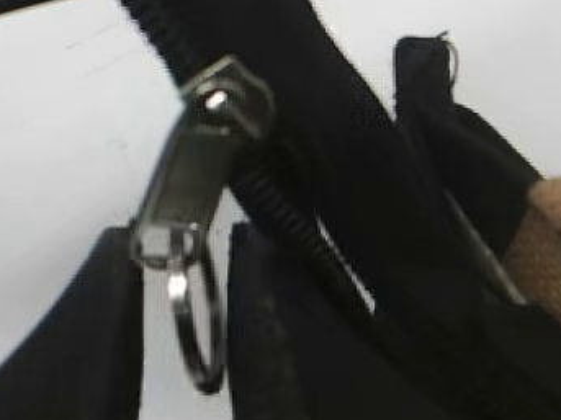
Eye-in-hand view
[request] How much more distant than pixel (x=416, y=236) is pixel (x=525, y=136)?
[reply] 21.2 centimetres
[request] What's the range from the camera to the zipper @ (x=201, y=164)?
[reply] 10.4 centimetres
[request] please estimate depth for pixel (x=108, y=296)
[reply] 9.5 centimetres
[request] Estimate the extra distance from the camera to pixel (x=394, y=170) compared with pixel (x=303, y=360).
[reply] 3.5 centimetres
